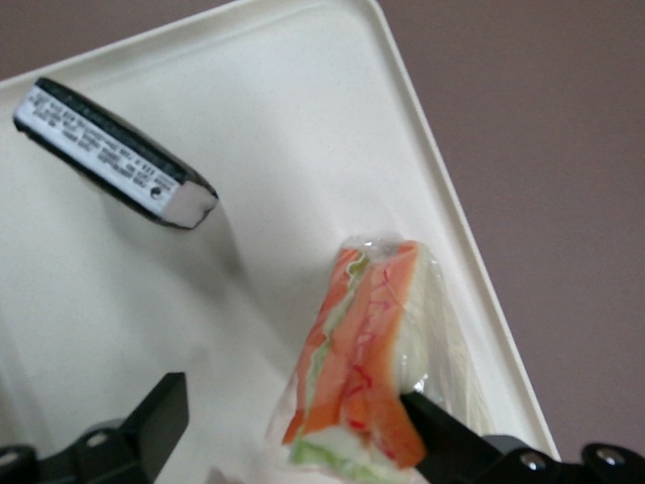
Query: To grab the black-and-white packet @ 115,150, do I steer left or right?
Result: Left
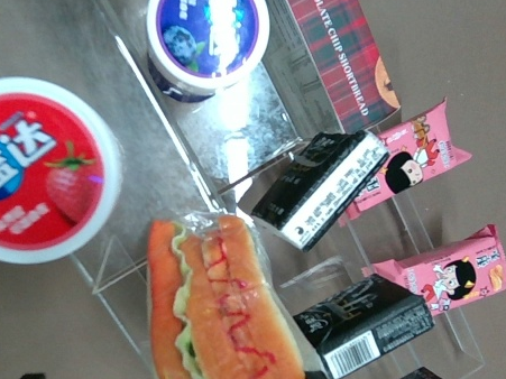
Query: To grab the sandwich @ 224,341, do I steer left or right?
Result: Right
